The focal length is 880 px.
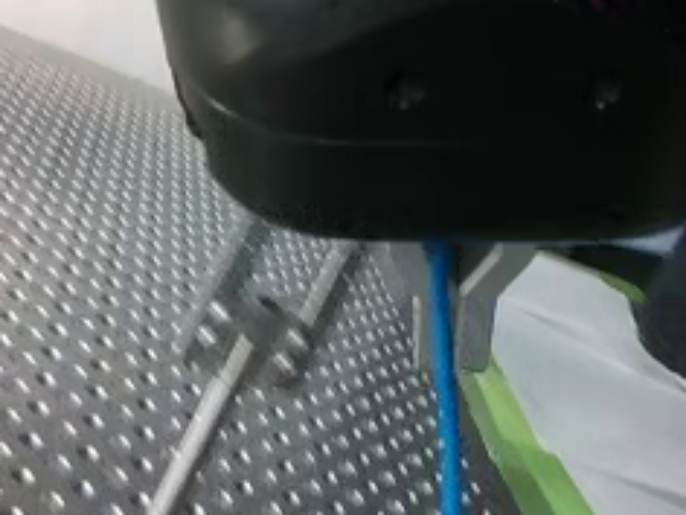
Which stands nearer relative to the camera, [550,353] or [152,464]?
[152,464]

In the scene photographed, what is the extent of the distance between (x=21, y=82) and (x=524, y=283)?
443 mm

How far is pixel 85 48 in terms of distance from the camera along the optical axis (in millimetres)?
1242

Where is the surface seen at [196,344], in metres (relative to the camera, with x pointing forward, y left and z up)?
(0.207, 0.034, -0.020)

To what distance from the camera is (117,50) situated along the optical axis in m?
1.253

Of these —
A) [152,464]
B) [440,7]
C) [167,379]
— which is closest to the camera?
[440,7]

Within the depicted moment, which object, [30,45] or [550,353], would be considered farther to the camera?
[30,45]

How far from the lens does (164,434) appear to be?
35.0 cm

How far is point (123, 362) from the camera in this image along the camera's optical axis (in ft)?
1.280

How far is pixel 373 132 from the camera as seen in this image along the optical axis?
0.276ft

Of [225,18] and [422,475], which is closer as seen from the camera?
[225,18]

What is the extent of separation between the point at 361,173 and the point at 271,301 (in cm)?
12.2

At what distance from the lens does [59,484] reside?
303 millimetres

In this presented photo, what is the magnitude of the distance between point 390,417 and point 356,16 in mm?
380

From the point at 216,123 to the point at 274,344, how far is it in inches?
4.88

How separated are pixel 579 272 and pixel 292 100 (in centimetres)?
88.7

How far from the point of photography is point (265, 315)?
20.5cm

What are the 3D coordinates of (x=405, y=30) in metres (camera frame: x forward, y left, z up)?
(0.077, -0.005, 0.020)

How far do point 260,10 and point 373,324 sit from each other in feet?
1.531

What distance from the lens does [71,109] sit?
2.165ft

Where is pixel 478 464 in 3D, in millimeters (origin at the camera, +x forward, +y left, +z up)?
(438, -68, -104)

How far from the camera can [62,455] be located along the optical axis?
1.035 ft

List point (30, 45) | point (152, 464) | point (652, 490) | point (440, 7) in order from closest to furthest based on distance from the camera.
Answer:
1. point (440, 7)
2. point (152, 464)
3. point (652, 490)
4. point (30, 45)
